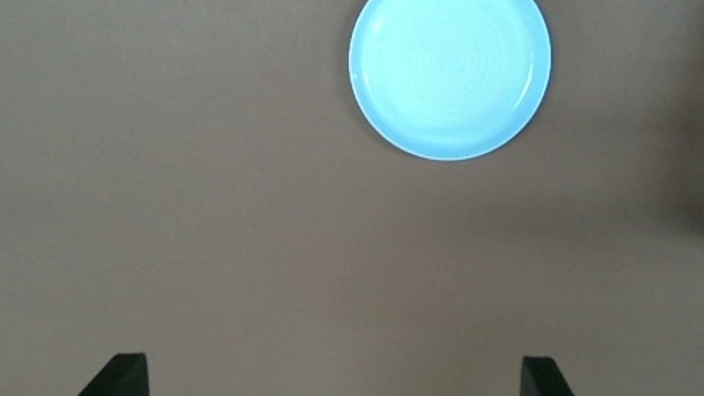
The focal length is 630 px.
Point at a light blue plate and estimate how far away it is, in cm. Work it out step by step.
Pixel: (450, 44)
Edges: (349, 58), (550, 58)
Apparent span = 550 - 349 = 201 px
Actual span ≈ 18.5 cm
Depth = focal length × actual span / apparent span = 630 × 18.5 / 201 = 58.0 cm
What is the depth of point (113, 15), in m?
0.61
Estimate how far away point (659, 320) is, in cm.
64.0
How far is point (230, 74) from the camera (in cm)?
61.2
